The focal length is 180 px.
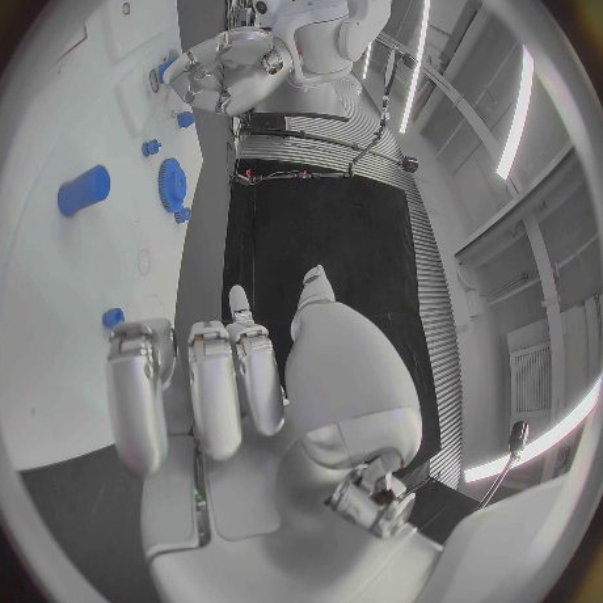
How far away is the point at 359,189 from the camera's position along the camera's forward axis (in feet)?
3.824

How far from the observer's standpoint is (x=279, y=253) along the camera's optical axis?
967 millimetres

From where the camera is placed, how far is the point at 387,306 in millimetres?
1116

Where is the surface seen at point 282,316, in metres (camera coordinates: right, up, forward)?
(-0.100, -0.064, 0.923)

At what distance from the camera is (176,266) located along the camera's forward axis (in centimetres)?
23.2

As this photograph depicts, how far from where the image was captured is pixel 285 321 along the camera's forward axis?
922mm

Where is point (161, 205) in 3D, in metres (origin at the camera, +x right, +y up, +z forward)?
(-0.182, 0.103, 0.175)

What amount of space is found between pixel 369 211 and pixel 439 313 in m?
0.951

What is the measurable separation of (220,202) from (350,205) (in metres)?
0.899

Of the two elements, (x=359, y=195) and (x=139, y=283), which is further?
(x=359, y=195)

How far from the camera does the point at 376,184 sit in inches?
47.91

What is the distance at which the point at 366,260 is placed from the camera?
1110mm

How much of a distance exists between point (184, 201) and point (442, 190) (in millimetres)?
2909

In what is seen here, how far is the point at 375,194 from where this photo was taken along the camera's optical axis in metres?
1.198

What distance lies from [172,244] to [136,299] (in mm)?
104

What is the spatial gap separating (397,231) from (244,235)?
43.86 inches

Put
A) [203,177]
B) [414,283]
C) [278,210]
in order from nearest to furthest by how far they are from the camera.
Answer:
[203,177]
[278,210]
[414,283]

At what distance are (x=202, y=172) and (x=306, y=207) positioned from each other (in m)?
0.799

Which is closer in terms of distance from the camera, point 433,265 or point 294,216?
point 294,216

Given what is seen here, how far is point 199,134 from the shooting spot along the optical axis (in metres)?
0.269

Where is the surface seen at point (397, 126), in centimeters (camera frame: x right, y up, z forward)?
(149.6, 213.7, 197.5)

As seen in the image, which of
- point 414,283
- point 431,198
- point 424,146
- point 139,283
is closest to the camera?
point 139,283

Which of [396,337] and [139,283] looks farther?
[396,337]
